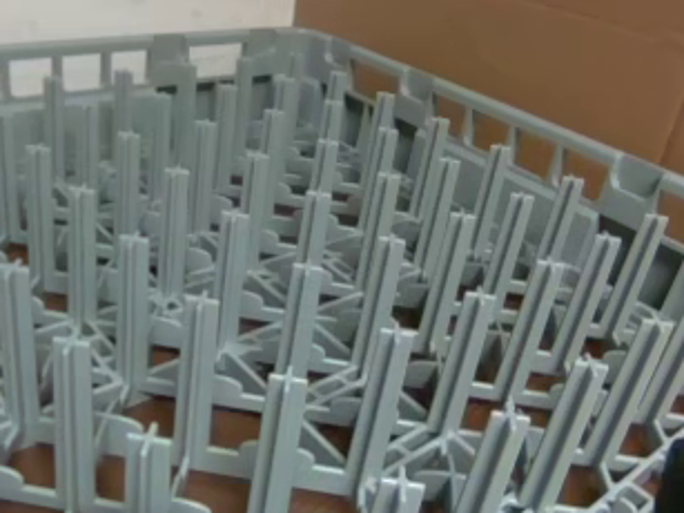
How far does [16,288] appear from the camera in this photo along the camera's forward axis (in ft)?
0.90

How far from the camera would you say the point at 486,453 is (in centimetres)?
24.9

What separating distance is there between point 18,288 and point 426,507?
18.8 centimetres

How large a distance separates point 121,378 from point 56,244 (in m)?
0.14

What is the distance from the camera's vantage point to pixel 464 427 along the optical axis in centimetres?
35.8

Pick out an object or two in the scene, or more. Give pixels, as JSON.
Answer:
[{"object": "rack", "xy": [255, 221]}]

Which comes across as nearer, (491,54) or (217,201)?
(217,201)

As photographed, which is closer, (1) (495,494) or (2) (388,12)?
(1) (495,494)

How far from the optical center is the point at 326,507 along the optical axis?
298 mm

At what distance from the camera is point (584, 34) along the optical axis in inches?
20.29

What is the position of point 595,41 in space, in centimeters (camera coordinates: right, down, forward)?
(17.5, -15.0, 51.1)

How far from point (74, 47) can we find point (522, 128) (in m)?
0.33

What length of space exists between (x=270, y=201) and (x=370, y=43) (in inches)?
10.42

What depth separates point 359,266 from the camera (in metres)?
0.45

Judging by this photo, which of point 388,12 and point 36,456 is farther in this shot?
point 388,12

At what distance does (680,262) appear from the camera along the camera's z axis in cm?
47.7

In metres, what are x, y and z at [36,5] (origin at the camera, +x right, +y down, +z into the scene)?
(-0.250, -0.205, 0.568)

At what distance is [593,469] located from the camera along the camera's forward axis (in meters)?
0.35
